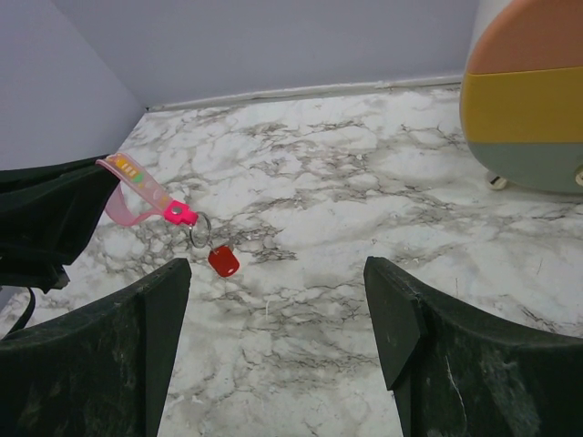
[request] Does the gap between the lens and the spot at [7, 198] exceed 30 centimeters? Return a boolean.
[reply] False
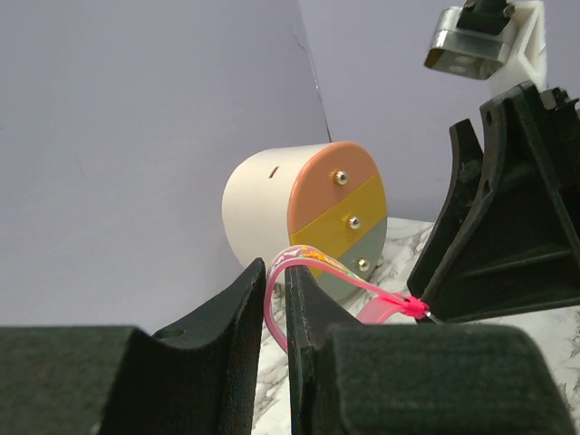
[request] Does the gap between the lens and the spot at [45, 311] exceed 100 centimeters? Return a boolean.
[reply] False
